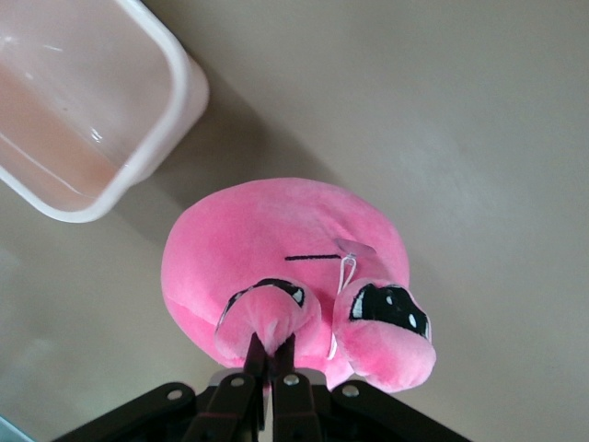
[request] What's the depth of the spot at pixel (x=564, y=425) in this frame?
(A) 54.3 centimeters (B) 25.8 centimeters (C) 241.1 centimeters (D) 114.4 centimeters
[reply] (A) 54.3 centimeters
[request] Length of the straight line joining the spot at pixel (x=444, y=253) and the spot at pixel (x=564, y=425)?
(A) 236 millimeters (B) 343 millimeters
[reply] (B) 343 millimeters
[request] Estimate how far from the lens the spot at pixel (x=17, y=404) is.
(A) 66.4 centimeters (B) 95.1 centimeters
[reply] (A) 66.4 centimeters
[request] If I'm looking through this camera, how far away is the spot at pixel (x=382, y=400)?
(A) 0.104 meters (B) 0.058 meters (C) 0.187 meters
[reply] (A) 0.104 meters
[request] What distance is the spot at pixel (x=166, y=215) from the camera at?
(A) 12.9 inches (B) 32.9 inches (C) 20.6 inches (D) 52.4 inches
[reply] (C) 20.6 inches
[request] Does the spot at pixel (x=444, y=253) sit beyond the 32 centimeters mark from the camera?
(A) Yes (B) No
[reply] (A) Yes
